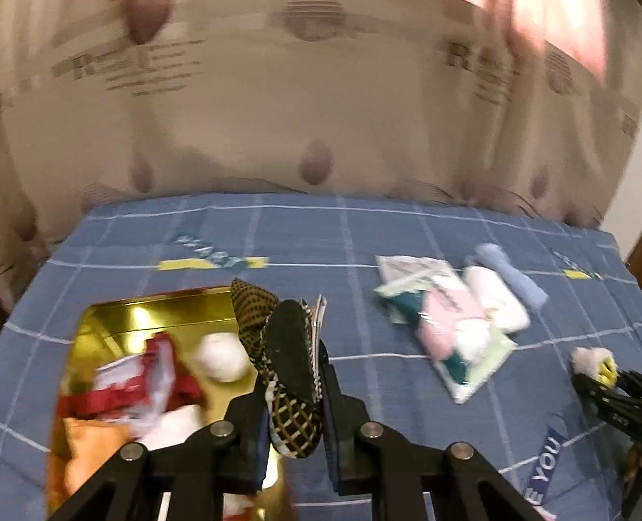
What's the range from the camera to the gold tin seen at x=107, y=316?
22.7 centimeters
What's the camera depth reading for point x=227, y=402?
21.2 centimeters
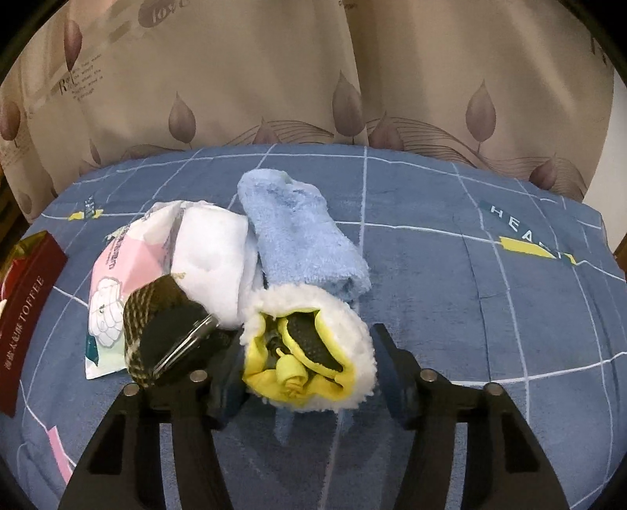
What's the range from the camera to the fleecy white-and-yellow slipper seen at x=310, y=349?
8.5 centimeters
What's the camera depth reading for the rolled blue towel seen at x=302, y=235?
13.4 centimeters
